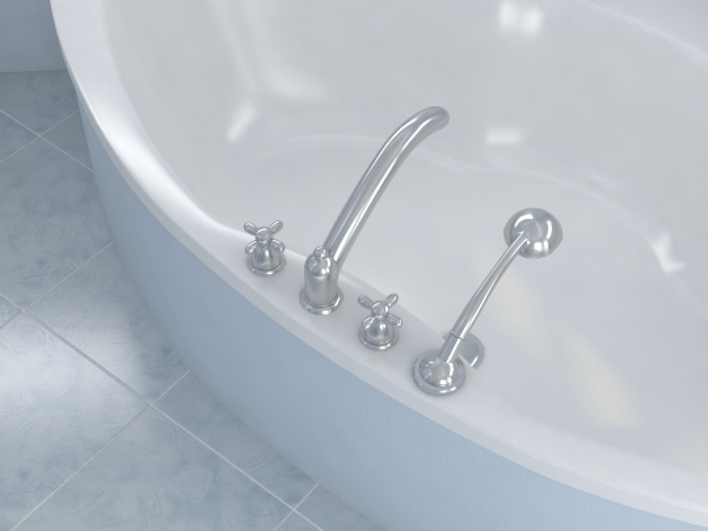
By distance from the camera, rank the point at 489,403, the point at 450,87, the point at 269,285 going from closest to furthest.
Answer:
the point at 489,403
the point at 269,285
the point at 450,87

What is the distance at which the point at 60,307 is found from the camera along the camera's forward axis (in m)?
2.24

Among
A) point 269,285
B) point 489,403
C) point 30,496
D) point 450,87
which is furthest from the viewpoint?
point 450,87

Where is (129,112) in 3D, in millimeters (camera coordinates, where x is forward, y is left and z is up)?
(1932, 365, 250)

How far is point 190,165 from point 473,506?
3.11ft

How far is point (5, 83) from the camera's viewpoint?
2.63 meters

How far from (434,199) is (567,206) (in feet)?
0.91

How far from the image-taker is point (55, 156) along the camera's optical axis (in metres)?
2.49

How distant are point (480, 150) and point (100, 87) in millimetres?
844

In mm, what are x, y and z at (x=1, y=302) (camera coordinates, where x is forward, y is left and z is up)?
(2240, 659, -69)

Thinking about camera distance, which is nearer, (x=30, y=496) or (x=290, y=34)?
(x=30, y=496)

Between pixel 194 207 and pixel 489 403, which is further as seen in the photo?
pixel 194 207

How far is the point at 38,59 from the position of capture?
104 inches

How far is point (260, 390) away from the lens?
1929mm

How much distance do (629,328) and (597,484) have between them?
2.41 ft

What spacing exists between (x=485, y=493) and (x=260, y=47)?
116 cm

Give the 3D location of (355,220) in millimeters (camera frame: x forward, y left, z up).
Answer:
(1619, -3, 62)

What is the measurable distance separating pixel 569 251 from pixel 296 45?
71 centimetres

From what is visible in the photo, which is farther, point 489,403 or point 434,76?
point 434,76

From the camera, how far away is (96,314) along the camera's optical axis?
2226mm

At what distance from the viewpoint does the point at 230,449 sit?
80.3 inches

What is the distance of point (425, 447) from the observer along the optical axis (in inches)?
66.3

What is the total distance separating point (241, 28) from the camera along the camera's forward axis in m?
2.41
